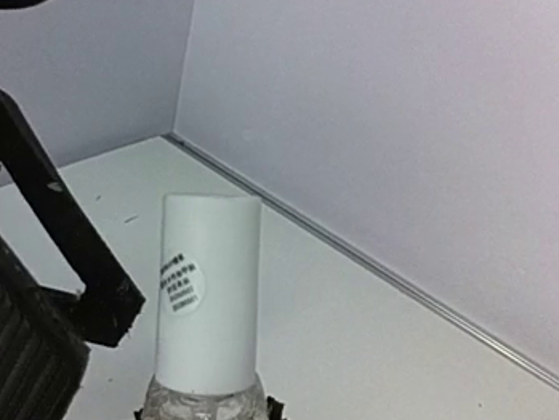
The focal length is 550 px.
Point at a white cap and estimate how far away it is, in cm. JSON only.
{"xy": [207, 347], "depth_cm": 7.8}
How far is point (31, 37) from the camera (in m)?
0.69
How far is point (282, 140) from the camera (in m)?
0.83
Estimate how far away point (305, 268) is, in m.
0.70
